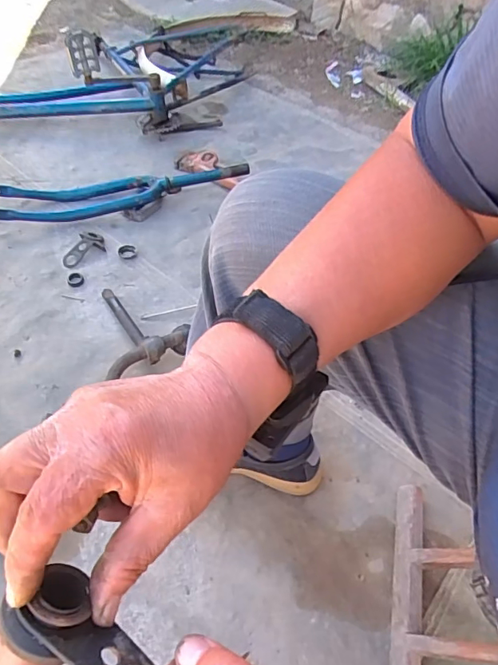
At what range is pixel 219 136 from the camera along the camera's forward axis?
1.38 meters

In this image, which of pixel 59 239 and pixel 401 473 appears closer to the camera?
pixel 401 473

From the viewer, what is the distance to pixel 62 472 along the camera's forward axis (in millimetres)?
194

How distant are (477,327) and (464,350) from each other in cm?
1.8

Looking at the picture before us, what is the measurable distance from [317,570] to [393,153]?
1.838 ft

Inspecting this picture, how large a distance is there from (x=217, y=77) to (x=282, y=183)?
139.7cm

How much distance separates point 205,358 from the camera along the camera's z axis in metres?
0.26

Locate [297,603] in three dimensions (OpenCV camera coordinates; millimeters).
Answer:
(65, 365, 623)

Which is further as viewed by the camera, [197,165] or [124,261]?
[197,165]

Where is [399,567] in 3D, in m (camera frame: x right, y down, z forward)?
(0.207, 0.325, 0.653)

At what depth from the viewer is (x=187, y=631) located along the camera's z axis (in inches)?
23.25

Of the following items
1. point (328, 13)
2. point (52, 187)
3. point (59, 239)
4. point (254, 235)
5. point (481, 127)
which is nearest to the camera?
point (481, 127)

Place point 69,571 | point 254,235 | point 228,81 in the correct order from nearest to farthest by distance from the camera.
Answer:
1. point 69,571
2. point 254,235
3. point 228,81

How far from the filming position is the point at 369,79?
1581 millimetres

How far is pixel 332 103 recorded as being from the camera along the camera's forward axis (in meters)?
1.53

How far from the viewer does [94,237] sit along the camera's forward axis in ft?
3.45

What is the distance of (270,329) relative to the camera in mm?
256

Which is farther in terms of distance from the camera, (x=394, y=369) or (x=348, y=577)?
(x=348, y=577)

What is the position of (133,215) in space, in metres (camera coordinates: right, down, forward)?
(-0.265, -0.262, 1.115)

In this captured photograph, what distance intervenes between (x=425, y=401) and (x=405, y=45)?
5.382ft

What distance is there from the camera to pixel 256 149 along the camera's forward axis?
1.36 metres

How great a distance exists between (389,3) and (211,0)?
0.69 metres

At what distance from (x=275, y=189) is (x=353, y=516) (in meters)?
0.54
